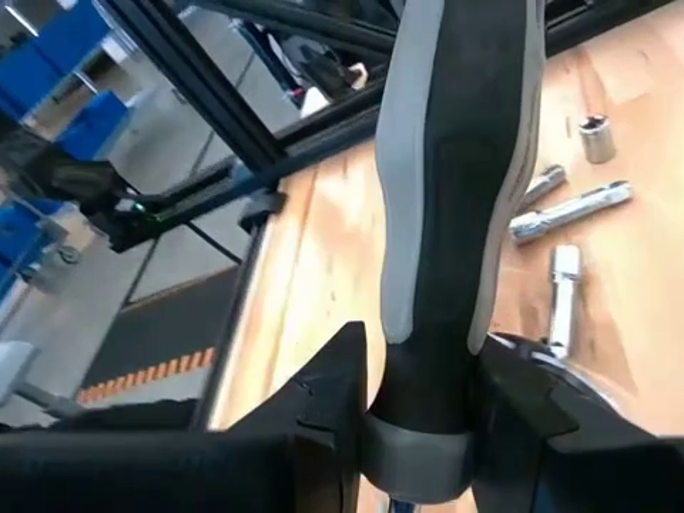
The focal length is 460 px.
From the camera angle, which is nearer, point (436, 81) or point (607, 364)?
point (436, 81)

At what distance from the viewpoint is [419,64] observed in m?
0.076

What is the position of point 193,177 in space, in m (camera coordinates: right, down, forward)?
(-0.191, -0.102, 0.603)

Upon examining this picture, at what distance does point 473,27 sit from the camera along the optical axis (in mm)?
73

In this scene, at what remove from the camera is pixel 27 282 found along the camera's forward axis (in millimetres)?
3110

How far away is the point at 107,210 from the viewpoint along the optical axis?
23.15 inches

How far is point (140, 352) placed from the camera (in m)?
1.982

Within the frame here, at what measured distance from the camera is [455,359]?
3.11 inches

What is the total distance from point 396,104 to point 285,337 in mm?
285

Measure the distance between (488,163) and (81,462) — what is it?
0.066 m

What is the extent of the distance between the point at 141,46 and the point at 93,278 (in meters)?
2.758

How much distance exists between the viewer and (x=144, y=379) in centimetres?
182.3

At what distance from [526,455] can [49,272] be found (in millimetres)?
3839

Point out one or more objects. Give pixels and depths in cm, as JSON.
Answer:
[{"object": "grey collar", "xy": [406, 456], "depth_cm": 7.9}]

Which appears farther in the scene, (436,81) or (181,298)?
(181,298)

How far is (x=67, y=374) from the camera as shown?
221.0cm

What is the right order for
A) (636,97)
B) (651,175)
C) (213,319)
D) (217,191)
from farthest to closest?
1. (213,319)
2. (217,191)
3. (636,97)
4. (651,175)

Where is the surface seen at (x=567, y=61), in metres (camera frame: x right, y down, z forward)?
(0.184, -0.158, 0.362)
